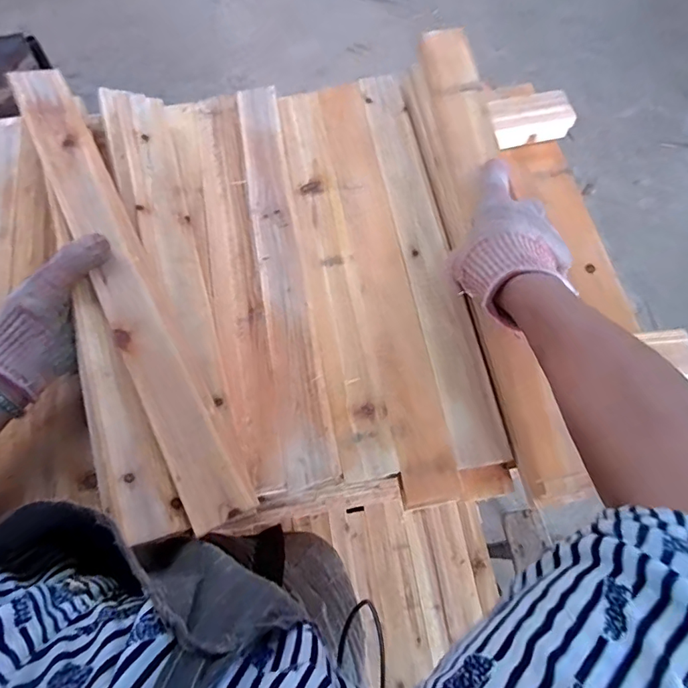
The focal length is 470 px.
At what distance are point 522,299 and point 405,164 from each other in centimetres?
28.5

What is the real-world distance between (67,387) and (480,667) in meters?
0.425

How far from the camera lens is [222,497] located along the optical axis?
361 mm

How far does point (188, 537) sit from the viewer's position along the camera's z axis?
0.358 meters

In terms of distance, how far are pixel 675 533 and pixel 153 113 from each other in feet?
2.008

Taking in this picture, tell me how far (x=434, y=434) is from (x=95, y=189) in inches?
15.35

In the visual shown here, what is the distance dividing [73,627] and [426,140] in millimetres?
536

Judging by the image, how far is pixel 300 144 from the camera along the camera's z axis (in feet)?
1.847

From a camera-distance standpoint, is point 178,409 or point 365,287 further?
point 365,287

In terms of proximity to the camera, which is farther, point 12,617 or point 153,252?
point 153,252

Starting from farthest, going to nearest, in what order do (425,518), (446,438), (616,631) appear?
(425,518), (446,438), (616,631)

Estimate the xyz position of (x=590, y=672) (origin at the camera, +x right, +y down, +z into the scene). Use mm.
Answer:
(86, 115, 165)

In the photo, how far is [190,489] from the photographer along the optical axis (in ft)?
1.182

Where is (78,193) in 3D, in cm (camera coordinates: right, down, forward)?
(-24.9, -14.1, 44.2)

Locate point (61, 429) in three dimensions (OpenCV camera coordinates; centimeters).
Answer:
(-26.3, 7.9, 44.0)

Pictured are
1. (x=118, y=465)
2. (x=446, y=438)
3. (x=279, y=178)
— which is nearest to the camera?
(x=118, y=465)

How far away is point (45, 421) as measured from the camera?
1.443ft

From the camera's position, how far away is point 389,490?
4.387 ft

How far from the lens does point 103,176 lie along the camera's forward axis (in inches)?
17.95

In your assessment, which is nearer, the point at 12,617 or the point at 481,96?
the point at 12,617

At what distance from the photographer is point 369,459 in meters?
0.427

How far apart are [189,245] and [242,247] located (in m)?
0.059

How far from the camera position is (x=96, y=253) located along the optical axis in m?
0.404
